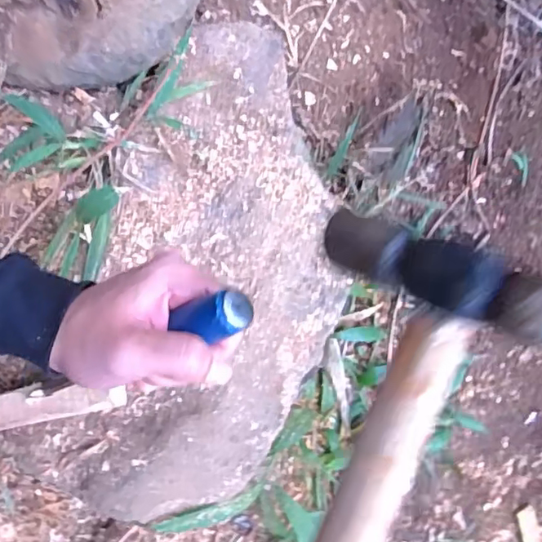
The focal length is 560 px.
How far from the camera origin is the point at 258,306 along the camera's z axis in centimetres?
46.6

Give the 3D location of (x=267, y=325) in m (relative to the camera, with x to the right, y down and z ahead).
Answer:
(-0.004, 0.046, 0.471)

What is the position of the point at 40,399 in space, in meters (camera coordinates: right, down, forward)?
(-0.176, 0.098, 0.409)

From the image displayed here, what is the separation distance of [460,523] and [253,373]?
1.346 ft

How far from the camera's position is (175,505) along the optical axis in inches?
19.23

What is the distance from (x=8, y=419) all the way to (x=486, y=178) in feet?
2.00

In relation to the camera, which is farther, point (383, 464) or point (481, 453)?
point (481, 453)

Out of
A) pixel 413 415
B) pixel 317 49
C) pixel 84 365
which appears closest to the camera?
pixel 413 415

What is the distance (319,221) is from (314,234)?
0.039 ft

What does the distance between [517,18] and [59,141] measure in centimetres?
59.2

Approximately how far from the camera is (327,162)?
0.61 m

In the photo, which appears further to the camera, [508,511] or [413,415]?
[508,511]

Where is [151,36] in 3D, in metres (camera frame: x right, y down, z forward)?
(-0.097, -0.187, 0.450)

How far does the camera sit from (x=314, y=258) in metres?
0.50

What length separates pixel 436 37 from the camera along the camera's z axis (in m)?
0.69

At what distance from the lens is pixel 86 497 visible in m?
0.44

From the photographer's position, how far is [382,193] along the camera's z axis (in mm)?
669

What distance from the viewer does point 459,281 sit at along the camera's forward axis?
0.443 feet

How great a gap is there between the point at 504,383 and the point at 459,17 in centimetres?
45.0

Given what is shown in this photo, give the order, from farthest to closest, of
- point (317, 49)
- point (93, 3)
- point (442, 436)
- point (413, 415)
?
point (442, 436)
point (317, 49)
point (93, 3)
point (413, 415)

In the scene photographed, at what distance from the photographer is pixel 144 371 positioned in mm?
266

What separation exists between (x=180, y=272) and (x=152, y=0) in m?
0.26

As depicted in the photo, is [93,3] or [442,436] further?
[442,436]
